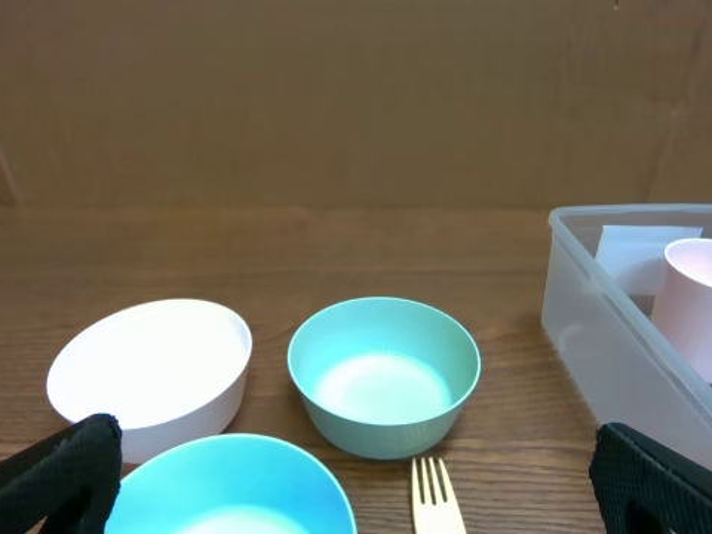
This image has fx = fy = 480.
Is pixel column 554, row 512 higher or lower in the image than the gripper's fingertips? lower
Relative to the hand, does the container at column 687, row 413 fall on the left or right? right
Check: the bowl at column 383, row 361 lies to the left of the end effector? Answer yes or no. no
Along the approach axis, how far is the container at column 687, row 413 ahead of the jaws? 9.6 centimetres
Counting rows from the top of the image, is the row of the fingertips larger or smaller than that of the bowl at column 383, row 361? larger
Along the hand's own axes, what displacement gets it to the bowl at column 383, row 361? 1.7 centimetres to the right, 14.4 centimetres down, 21.7 centimetres forward
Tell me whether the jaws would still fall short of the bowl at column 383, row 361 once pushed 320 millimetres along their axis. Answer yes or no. no
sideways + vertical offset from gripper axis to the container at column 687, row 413 14.9 centimetres to the right, 8.2 centimetres down
